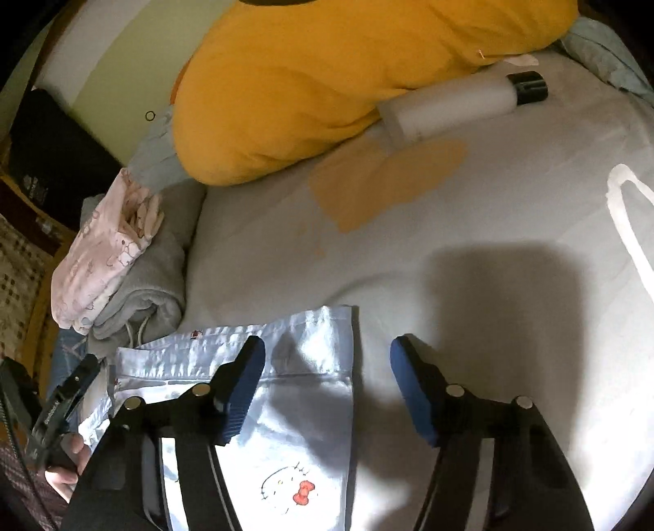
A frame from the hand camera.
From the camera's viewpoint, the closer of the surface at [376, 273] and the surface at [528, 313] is the surface at [528, 313].
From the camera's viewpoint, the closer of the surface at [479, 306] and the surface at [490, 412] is the surface at [490, 412].
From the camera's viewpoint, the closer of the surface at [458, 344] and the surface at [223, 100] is the surface at [458, 344].
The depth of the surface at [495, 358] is 9.1 cm.
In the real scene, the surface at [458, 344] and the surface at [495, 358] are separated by 2.0 cm, point to point.
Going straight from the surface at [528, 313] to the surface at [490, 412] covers 5.8 cm.
